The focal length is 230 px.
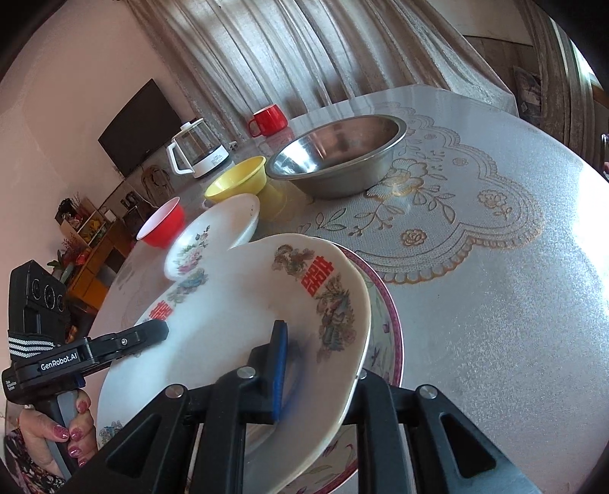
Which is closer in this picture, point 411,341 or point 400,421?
point 400,421

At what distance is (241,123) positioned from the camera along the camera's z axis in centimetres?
160.1

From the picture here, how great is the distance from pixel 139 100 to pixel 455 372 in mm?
2478

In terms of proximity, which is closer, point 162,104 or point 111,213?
point 162,104

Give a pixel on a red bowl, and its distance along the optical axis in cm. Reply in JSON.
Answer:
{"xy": [162, 224], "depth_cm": 34.5}

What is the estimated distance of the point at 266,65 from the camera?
1211 millimetres

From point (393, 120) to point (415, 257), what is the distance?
174 mm

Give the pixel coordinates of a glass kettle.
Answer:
[198,151]

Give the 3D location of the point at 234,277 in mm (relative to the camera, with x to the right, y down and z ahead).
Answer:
(-51, 10, 180)

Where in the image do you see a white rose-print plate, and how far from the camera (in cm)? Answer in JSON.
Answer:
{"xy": [213, 236], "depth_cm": 31.1}

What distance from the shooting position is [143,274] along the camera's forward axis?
1.206ft

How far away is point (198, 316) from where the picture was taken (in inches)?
7.03

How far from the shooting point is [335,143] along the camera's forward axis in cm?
28.5

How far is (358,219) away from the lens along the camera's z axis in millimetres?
212

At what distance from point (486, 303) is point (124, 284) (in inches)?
22.44

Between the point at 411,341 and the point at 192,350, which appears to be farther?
the point at 192,350

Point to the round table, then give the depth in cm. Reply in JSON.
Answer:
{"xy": [495, 266], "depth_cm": 12.1}

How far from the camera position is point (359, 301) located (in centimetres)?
9.4

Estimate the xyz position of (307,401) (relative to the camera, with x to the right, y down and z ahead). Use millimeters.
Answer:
(3, 55, 83)

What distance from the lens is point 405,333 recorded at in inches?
4.98

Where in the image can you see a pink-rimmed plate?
(385,315)

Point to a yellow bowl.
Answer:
(239, 182)

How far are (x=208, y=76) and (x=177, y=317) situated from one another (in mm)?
1925
